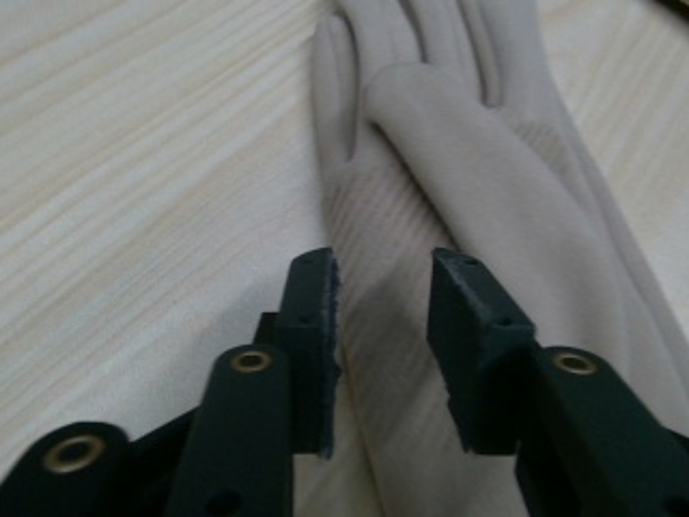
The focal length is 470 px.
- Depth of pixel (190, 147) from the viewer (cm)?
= 14.4
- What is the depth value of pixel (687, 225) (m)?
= 0.147
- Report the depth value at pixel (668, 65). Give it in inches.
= 6.9
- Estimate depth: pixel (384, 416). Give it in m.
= 0.097
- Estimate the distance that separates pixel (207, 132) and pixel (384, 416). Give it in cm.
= 10.1
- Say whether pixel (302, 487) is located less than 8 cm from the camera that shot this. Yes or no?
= no
